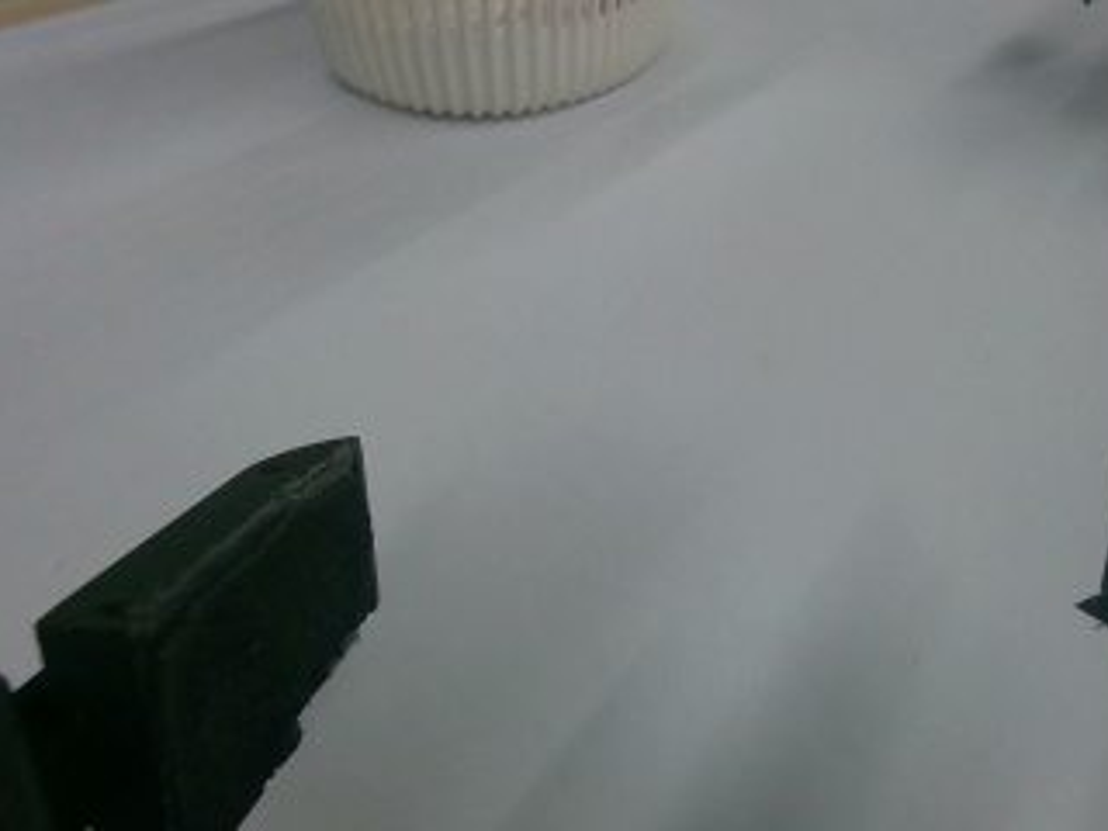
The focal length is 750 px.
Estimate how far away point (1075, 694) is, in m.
0.146
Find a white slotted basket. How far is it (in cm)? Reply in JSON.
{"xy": [476, 60], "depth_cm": 25.3}
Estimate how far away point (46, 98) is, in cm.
27.1
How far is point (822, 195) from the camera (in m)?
0.263
